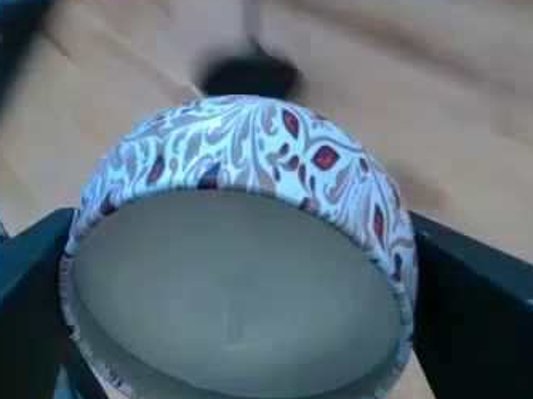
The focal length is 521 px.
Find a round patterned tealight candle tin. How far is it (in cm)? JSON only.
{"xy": [240, 268], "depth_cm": 9.8}
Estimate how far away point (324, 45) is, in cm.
35.5
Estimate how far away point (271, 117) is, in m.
0.09
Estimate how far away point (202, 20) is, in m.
0.44
